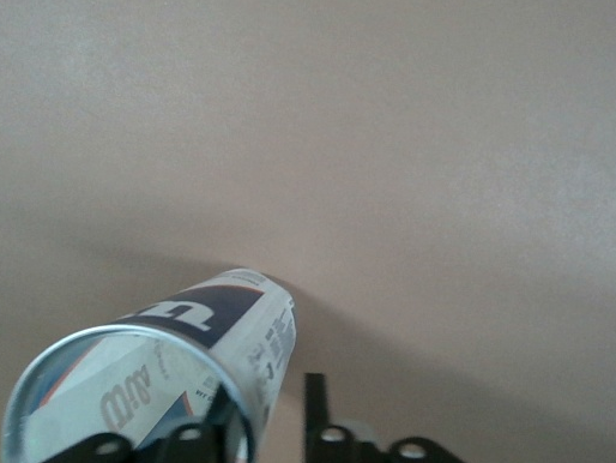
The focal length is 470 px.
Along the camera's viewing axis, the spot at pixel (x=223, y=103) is 333 mm out.
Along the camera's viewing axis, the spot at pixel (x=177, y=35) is 334 mm out.
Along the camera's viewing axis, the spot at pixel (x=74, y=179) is 346 mm out.
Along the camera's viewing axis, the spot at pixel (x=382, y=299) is 331 mm out.
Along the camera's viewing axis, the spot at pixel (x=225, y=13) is 330 mm out.
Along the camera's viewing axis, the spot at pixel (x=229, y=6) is 329 mm out.
